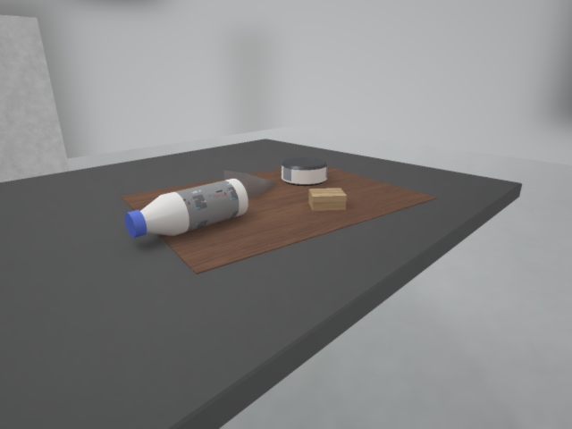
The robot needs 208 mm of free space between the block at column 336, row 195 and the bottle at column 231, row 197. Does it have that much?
nope
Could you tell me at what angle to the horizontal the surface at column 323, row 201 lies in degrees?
90
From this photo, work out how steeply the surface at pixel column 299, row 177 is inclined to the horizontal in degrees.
90
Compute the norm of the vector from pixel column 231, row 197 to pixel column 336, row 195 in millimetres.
156
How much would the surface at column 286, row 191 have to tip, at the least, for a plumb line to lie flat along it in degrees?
90
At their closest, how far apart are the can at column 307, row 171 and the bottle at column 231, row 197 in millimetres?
157
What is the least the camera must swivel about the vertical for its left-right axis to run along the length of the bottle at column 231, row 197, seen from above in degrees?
43
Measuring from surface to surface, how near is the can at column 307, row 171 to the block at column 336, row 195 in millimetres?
83
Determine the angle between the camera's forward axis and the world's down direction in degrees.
69
